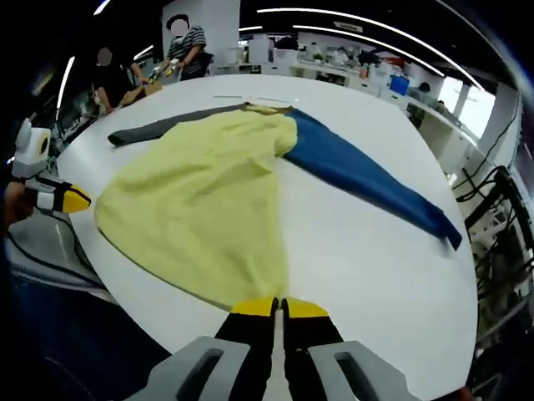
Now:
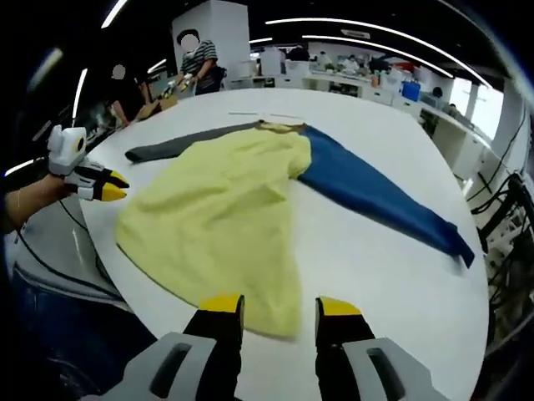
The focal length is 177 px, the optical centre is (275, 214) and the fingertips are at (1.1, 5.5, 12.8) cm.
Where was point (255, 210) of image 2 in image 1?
[240, 185]
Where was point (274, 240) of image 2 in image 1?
[260, 214]
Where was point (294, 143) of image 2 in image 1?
[280, 123]
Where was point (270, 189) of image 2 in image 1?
[256, 164]
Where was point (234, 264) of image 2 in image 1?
[218, 240]
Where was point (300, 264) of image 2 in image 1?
[287, 239]
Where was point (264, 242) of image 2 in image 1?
[249, 217]
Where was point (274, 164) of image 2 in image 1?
[259, 143]
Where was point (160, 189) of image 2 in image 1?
[142, 168]
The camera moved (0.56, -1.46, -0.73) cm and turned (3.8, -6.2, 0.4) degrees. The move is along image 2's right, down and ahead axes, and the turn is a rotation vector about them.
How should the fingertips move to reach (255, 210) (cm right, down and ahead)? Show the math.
In image 1: (240, 185)
Lens distortion: small
Without the rotation = (240, 185) rotated by (-3.8, 6.2, -0.4) degrees = (260, 197)
Parallax in y = 197 - 210 = -13 px
Pixels from centre = 197 - 214 = -17 px
Depth = (focal length * move down - pixels from centre * move ahead) / parallax = (177 * (-1.46) - (-17) * (-0.73)) / (-13) = (-258.42 - 12.41) / (-13) = -270.83 / (-13) = 20.8 cm
Right of the camera = (x - centre x) * depth / focal length = (255 - 275) * 20.8 / 177 = -2.4 cm
Down from the camera = (y - centre y) * depth / focal length = (210 - 214) * 20.8 / 177 = -0.5 cm
Offset = (right, down, depth) - fingertips = (-2.4, -0.5, 20.8) - (1.1, 5.5, 12.8) = (-3.5, -6.0, 8.0) cm
Between the fingers? no
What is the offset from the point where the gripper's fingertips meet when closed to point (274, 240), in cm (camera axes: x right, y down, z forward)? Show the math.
In image 1: (260, 214)
Lens distortion: small
Without the rotation = (260, 214) rotated by (-3.8, 6.2, -0.4) degrees = (279, 226)
Parallax in y = 226 - 240 = -14 px
Pixels from centre = 226 - 214 = 12 px
Depth = (focal length * move down - pixels from centre * move ahead) / parallax = (177 * (-1.46) - 12 * (-0.73)) / (-14) = (-258.42 - (-8.76)) / (-14) = -249.66 / (-14) = 17.8 cm
Right of the camera = (x - centre x) * depth / focal length = (274 - 275) * 17.8 / 177 = -0.1 cm
Down from the camera = (y - centre y) * depth / focal length = (240 - 214) * 17.8 / 177 = 2.6 cm
Offset = (right, down, depth) - fingertips = (-0.1, 2.6, 17.8) - (1.1, 5.5, 12.8) = (-1.2, -2.9, 5.0) cm
Between the fingers? no
